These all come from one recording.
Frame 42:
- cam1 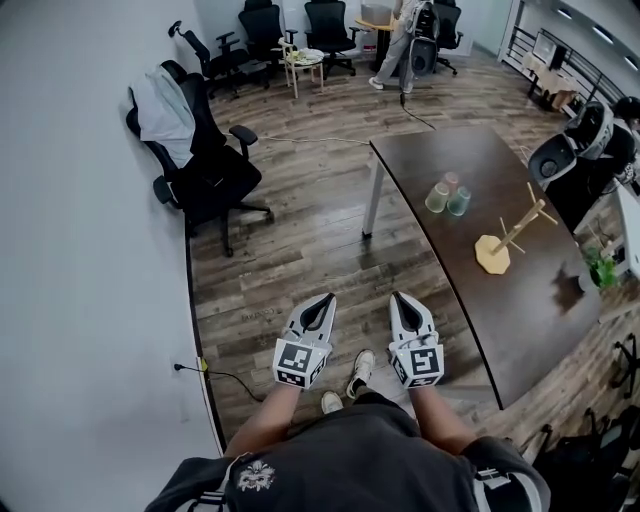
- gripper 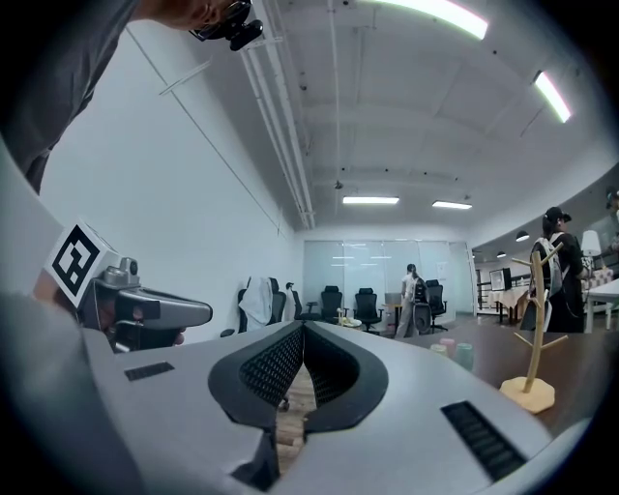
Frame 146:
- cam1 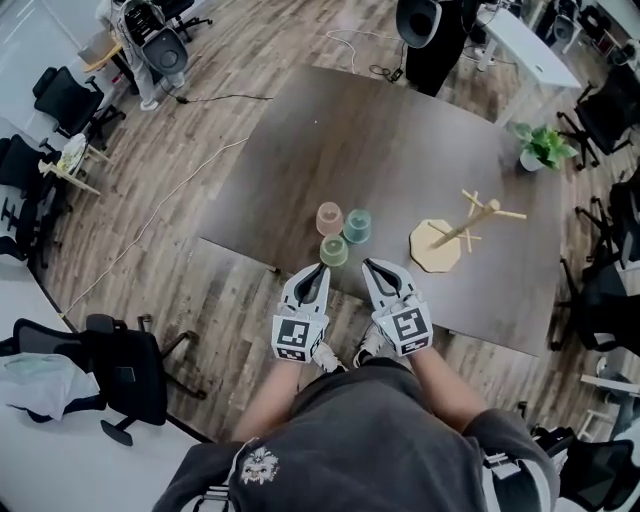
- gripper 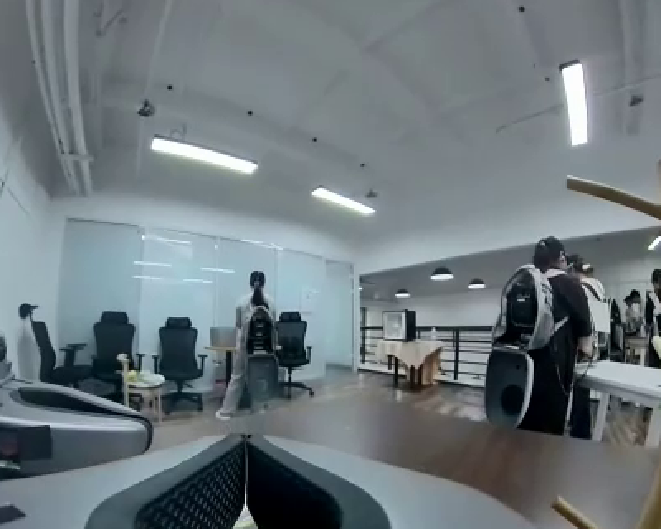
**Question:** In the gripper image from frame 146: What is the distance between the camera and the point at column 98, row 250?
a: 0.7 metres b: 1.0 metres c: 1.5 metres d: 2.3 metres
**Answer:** d

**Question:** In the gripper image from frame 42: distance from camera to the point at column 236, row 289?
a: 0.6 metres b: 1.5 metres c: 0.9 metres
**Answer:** b

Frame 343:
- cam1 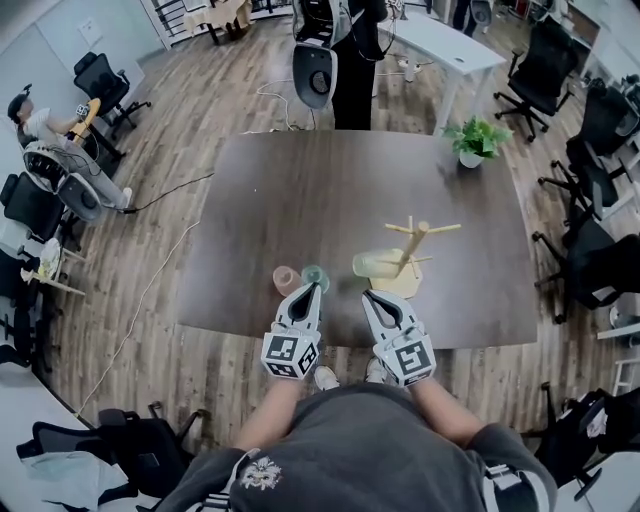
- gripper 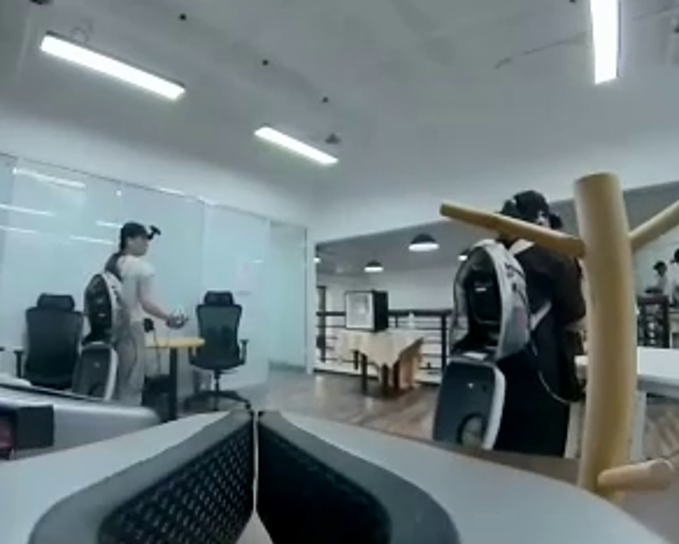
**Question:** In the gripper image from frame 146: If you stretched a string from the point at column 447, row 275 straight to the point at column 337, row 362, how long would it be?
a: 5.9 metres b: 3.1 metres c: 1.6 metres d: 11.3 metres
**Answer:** b

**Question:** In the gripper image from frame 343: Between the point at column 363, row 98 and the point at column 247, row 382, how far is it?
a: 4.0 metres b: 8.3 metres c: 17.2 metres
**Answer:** a

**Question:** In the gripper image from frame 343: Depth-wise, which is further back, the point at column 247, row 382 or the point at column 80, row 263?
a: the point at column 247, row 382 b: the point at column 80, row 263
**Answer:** a

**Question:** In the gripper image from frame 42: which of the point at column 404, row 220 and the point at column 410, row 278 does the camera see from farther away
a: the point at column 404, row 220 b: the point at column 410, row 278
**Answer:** a

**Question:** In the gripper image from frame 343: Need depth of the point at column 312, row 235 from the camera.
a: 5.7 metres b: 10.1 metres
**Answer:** a

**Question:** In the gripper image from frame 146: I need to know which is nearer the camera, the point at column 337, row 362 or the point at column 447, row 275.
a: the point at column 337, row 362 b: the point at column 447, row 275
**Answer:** a

